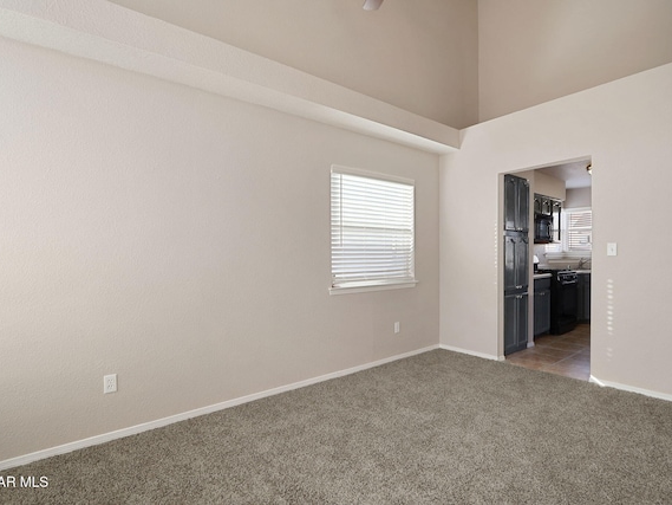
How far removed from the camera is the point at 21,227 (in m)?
2.30

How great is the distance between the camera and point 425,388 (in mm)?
3429

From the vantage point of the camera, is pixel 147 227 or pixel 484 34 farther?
pixel 484 34

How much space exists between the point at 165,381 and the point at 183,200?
1.34 m

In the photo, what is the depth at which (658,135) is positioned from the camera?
3096mm

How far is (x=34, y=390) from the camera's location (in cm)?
233

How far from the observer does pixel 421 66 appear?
178 inches

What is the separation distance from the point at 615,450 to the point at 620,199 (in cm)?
211

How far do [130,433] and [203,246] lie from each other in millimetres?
1388

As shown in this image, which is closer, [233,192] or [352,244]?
[233,192]

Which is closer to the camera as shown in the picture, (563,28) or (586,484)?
(586,484)

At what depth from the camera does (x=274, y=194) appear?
337 centimetres

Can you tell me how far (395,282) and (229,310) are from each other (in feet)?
6.45

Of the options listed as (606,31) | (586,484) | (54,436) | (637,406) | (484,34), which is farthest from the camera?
(484,34)

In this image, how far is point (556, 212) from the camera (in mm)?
7146

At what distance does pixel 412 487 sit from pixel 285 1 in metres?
3.75

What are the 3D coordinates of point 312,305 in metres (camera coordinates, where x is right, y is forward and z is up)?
(-0.22, 3.63, -0.51)

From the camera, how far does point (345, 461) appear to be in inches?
88.4

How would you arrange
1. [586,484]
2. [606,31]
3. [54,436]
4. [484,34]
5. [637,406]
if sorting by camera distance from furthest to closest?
[484,34] → [606,31] → [637,406] → [54,436] → [586,484]

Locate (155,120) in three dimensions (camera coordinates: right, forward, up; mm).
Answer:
(-1296, 2752, 949)

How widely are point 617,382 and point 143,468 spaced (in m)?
3.80

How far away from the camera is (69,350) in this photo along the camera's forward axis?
2433 mm

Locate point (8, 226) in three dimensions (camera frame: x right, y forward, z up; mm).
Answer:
(-1918, 2266, 152)
